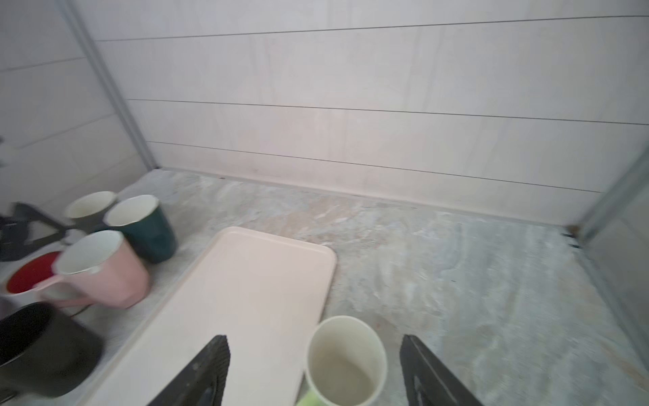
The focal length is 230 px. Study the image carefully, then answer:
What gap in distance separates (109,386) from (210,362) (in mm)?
383

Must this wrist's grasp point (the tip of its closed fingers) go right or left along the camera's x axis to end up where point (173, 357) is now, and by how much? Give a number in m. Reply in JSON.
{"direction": "left", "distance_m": 0.202}

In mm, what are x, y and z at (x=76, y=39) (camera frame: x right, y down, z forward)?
(-597, -429, 580)

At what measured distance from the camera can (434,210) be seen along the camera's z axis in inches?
21.16

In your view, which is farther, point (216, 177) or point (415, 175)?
point (216, 177)

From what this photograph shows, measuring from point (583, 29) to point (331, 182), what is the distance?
485mm

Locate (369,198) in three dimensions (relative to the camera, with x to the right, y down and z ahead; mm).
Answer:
(152, -49, 599)

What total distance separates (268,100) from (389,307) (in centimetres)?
50.0

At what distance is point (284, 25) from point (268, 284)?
0.47m

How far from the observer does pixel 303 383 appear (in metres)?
0.30

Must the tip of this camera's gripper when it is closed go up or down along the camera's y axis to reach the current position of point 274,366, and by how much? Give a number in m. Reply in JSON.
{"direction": "down", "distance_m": 0.143}

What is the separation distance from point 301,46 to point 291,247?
0.39 m

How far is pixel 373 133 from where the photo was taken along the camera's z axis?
20.45 inches

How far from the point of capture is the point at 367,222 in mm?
520

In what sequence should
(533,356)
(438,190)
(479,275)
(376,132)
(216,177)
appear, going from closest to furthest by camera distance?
(533,356) → (479,275) → (376,132) → (438,190) → (216,177)

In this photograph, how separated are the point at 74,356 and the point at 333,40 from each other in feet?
2.06

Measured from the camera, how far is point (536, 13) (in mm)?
340

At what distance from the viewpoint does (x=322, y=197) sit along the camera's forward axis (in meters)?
0.60

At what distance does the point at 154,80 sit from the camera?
2.022 feet

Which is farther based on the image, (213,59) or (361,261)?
(213,59)

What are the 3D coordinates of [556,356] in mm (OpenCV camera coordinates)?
(337, 175, 312)

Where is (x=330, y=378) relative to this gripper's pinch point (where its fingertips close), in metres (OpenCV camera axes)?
(0.026, 0.152, 0.214)

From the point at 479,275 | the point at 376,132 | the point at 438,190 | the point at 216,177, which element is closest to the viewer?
the point at 479,275

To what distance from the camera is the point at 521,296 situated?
376 millimetres

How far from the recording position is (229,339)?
1.151ft

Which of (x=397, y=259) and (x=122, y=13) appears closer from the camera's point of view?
(x=397, y=259)

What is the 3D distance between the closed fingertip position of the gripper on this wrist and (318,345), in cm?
19.2
